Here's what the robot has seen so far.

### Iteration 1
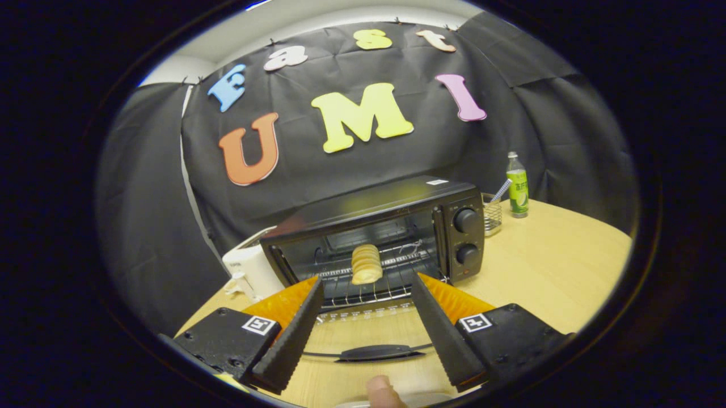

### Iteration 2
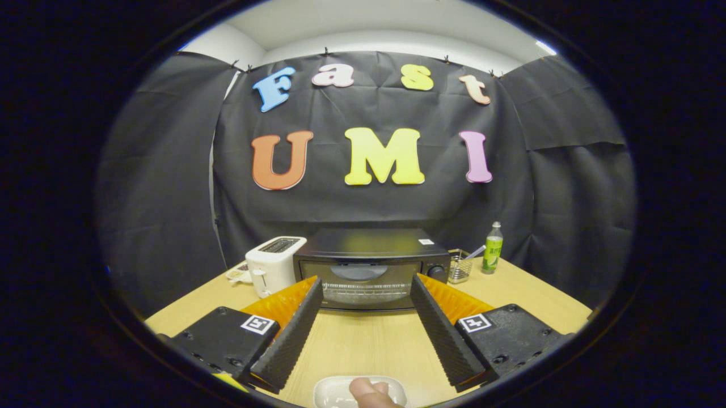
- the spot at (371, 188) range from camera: 76 centimetres
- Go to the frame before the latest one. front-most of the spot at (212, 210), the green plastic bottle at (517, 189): The green plastic bottle at (517, 189)
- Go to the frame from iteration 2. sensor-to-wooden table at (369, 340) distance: 28 centimetres
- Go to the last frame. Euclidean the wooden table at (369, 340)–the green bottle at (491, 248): 47 centimetres
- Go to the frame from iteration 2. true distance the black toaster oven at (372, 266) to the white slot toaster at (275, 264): 22 centimetres
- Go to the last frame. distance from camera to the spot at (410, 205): 75 centimetres
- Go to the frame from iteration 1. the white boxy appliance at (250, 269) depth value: 26 centimetres
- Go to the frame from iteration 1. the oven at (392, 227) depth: 43 centimetres
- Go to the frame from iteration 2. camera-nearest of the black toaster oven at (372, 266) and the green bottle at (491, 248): The black toaster oven
